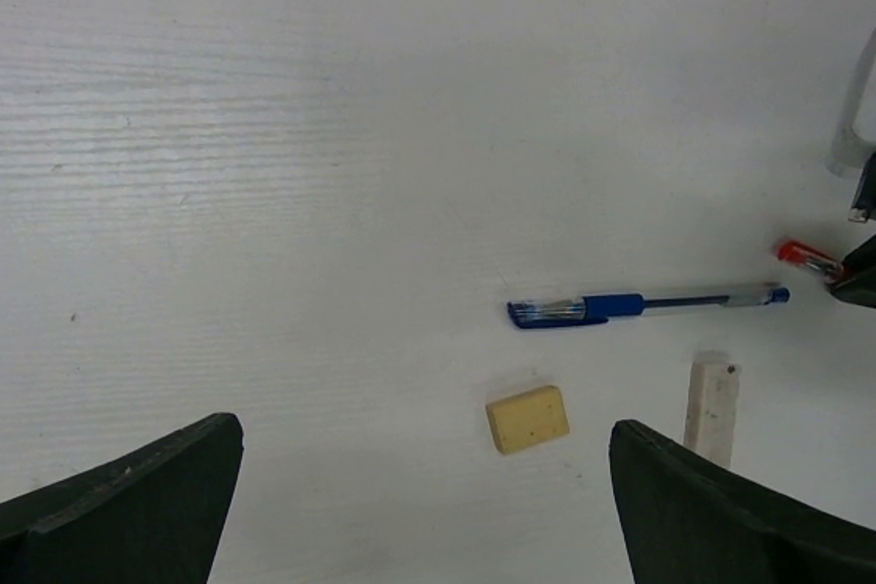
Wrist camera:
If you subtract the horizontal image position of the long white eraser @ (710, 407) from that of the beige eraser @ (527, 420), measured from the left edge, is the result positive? no
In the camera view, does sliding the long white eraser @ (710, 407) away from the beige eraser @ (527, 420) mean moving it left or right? right
